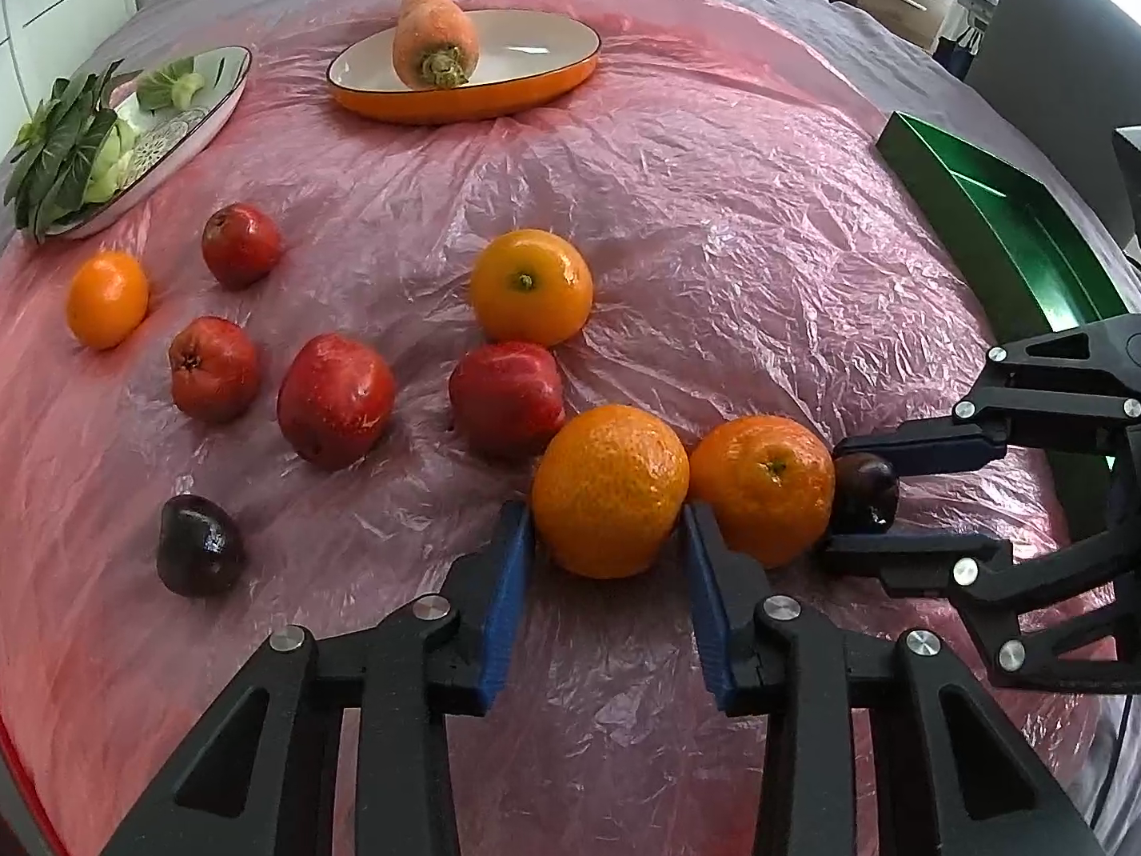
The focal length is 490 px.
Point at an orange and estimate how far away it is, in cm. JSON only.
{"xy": [610, 482], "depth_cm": 10.5}
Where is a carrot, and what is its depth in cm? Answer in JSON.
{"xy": [437, 48], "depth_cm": 19.6}
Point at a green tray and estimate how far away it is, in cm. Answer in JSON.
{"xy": [1006, 229], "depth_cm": 26.8}
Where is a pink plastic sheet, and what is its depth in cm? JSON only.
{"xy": [766, 272], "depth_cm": 16.6}
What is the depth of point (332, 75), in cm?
21.4
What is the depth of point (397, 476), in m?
0.120
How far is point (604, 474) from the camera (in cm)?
10.6
